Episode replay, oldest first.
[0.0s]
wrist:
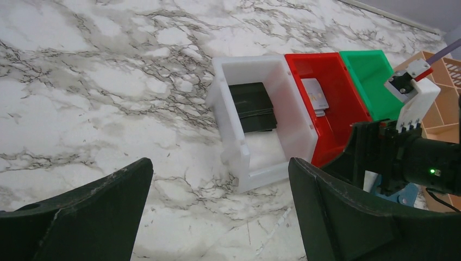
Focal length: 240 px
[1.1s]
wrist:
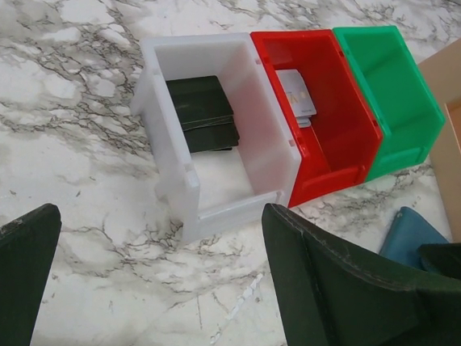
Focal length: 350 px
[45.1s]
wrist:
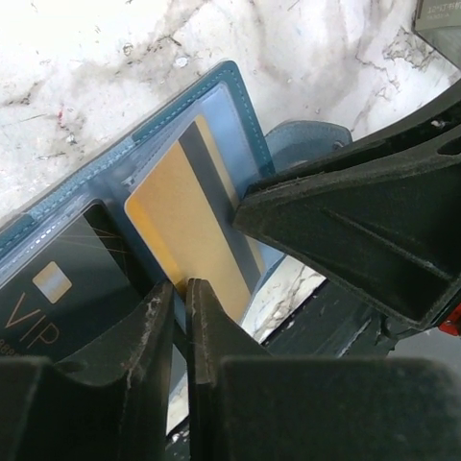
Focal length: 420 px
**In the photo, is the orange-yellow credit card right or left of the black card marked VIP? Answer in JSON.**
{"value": "right"}

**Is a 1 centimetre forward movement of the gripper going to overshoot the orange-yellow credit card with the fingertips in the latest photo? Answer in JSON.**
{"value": false}

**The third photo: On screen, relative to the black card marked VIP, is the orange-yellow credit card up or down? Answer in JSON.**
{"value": "up"}

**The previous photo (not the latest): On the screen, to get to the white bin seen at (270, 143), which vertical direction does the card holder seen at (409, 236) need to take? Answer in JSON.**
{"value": "up"}

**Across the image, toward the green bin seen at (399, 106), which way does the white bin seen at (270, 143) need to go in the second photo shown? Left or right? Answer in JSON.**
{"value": "right"}

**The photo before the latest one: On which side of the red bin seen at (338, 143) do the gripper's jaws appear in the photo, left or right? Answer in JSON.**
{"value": "left"}

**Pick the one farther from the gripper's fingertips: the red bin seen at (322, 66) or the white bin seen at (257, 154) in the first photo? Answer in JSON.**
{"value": "red bin"}

